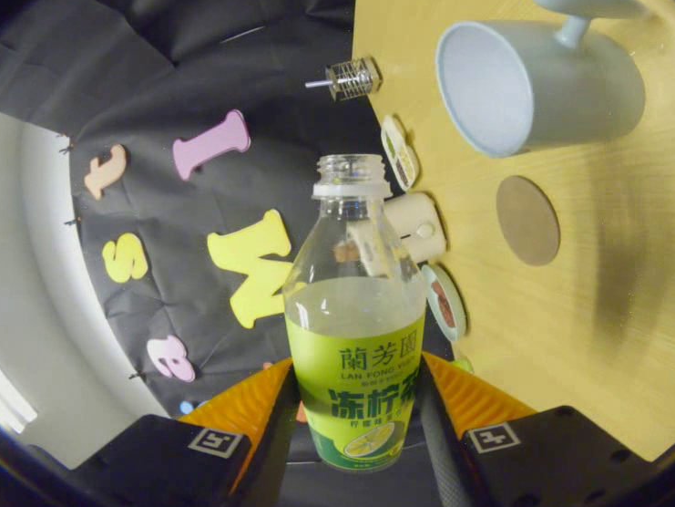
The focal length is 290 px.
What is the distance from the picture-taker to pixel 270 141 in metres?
0.787

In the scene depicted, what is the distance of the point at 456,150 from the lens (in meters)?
0.378

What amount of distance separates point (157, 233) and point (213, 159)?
374 mm

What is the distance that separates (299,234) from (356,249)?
0.750 m

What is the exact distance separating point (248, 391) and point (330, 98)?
86.0 cm

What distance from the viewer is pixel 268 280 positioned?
0.895 m

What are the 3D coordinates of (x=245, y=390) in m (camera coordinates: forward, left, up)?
(0.109, 0.040, -0.068)

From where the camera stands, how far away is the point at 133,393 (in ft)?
3.866

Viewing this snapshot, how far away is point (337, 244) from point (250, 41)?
104.2 centimetres

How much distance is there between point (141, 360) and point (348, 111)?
1441mm

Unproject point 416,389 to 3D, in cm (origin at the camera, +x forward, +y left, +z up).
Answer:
(12.5, -3.7, -7.7)

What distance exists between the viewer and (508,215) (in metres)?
0.311

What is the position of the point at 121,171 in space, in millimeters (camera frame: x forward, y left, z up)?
(850, 836, 339)

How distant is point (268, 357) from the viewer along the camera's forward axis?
3.176 ft

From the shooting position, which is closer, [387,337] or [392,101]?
[387,337]

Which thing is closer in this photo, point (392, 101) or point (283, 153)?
point (392, 101)

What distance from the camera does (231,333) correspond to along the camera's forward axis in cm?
96.3

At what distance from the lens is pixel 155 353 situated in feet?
3.378

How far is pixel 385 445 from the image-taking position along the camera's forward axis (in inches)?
4.78

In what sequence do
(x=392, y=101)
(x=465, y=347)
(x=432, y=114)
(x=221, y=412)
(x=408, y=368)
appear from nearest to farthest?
(x=221, y=412), (x=408, y=368), (x=432, y=114), (x=392, y=101), (x=465, y=347)

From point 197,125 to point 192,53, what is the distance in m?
0.366

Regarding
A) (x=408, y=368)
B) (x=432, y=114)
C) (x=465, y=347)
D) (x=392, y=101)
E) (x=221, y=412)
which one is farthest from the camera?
(x=465, y=347)

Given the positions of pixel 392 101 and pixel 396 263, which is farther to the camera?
pixel 392 101
